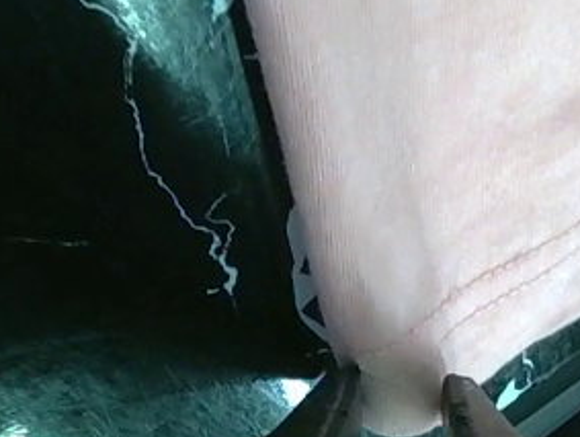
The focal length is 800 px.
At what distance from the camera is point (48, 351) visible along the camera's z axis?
0.400ft

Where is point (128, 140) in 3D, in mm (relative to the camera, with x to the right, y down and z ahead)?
(-21, -10, 113)

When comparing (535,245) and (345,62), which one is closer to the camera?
(345,62)

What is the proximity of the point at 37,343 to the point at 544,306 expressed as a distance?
96 mm

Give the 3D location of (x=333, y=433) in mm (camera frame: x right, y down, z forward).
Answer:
(6, 29, 106)

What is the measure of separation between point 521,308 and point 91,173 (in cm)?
8.8

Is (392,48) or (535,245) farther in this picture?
(535,245)

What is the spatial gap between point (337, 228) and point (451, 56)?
0.108 feet

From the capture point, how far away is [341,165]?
0.409 ft

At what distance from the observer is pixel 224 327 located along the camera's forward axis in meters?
0.14

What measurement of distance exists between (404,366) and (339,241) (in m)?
0.03

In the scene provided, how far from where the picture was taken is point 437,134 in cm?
13.1

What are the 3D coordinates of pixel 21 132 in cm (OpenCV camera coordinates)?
(-3.3, -1.0, 10.6)

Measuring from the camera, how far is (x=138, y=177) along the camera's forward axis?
0.12m

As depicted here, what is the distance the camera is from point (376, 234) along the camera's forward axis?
13.3 cm

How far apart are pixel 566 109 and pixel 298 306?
0.06m

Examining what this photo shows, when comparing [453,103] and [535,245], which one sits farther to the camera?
[535,245]

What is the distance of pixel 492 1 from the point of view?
4.95 inches

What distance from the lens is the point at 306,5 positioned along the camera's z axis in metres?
0.11

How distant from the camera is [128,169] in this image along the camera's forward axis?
0.12 m

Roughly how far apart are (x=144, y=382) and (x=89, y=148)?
0.04 meters
